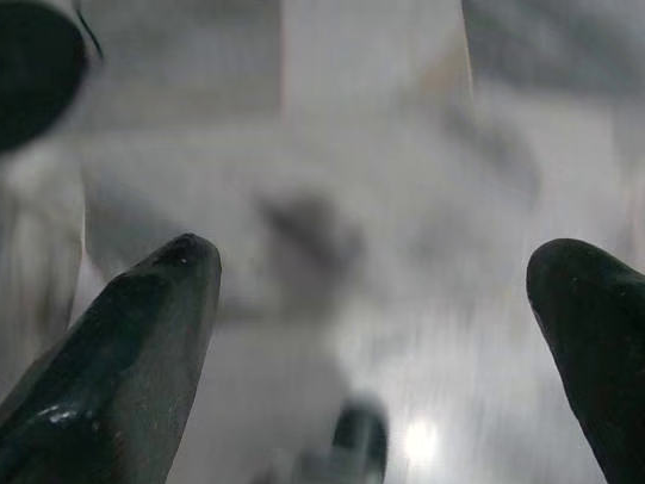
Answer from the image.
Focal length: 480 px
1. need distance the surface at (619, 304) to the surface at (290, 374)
60.0 centimeters
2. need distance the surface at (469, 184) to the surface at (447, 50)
22.6 centimeters
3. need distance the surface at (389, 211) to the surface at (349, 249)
7.8 centimeters
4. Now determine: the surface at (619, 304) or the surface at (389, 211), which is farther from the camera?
the surface at (389, 211)
